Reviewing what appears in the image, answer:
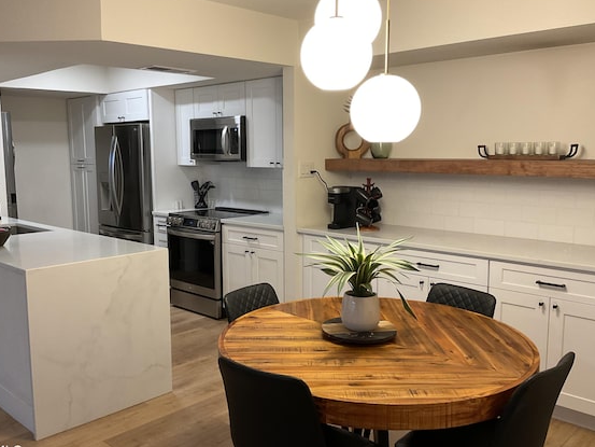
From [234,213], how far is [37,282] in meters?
2.68

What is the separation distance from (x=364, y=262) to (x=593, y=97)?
7.07 ft

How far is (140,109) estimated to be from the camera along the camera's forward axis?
18.0 ft

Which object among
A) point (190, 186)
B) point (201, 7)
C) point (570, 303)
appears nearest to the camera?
point (570, 303)

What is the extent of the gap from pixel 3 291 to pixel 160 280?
84 cm

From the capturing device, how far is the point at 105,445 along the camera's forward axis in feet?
9.16

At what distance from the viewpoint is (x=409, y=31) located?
3.59 metres

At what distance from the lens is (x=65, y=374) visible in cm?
293

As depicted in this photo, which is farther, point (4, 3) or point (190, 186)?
point (190, 186)

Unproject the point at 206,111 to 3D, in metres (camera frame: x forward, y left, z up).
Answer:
(5.23, 0.87, 1.06)

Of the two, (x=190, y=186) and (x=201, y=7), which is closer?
(x=201, y=7)

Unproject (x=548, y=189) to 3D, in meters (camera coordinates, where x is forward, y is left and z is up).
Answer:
(3.61, -1.60, 0.22)

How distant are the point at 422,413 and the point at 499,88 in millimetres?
2752

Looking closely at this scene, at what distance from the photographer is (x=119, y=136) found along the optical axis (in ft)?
18.0

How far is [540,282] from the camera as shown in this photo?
3.05m

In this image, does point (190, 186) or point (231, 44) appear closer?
point (231, 44)

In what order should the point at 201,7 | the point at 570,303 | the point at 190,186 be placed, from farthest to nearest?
the point at 190,186, the point at 201,7, the point at 570,303

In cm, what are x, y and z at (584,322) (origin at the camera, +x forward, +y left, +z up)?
(291, -147, -51)

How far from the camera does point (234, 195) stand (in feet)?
18.5

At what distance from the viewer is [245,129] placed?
4.87 metres

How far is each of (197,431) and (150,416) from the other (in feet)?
1.12

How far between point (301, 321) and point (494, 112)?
2259 mm

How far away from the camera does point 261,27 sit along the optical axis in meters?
3.87
